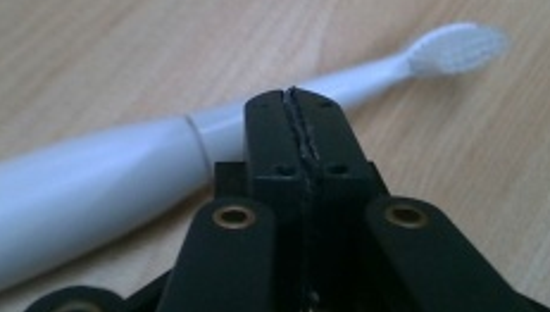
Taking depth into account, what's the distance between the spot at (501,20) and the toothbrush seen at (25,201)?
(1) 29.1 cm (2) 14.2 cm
2
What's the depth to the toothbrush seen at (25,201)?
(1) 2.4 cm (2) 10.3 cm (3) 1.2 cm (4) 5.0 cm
2
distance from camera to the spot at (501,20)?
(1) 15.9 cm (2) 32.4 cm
1
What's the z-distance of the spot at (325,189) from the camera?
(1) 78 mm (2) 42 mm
1
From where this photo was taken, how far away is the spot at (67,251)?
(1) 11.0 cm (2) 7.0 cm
1
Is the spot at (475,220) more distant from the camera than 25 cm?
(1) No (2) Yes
1
